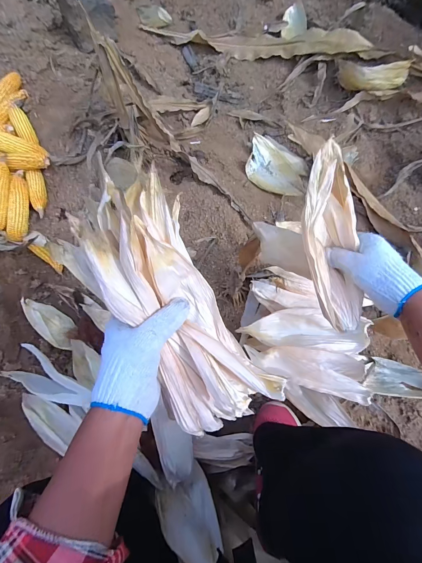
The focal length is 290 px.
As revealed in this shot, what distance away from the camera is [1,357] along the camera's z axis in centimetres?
64.1

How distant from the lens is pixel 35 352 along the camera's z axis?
68.0 cm

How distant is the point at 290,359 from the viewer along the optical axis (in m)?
0.575

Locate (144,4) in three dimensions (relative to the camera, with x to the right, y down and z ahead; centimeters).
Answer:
(-24.3, -101.0, 104.7)

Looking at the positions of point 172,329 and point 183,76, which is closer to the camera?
point 172,329

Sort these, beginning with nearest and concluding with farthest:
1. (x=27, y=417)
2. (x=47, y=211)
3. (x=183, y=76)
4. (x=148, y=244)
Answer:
(x=148, y=244)
(x=27, y=417)
(x=47, y=211)
(x=183, y=76)

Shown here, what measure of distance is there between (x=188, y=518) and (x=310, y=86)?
3.763 feet

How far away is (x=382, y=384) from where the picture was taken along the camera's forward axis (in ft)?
2.031

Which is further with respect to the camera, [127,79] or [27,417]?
[27,417]

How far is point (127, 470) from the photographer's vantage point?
0.879 ft

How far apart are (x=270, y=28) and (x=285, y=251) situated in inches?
36.58

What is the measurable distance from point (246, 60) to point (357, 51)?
33.5cm

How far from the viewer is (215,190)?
0.748 meters

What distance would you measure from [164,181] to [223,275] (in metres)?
0.301

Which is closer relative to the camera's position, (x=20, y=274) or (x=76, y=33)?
(x=20, y=274)

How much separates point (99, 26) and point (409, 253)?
1.072 metres

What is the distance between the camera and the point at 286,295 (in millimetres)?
605

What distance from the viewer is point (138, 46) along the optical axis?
0.968m

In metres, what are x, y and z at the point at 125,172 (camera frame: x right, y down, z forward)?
(-0.200, -0.258, 0.677)

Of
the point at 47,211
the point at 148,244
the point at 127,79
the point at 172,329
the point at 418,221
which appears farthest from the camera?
the point at 47,211

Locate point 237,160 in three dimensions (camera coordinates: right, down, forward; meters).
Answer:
(0.076, -0.348, 0.824)

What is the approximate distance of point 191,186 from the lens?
2.449 ft

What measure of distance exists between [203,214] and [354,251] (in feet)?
1.362
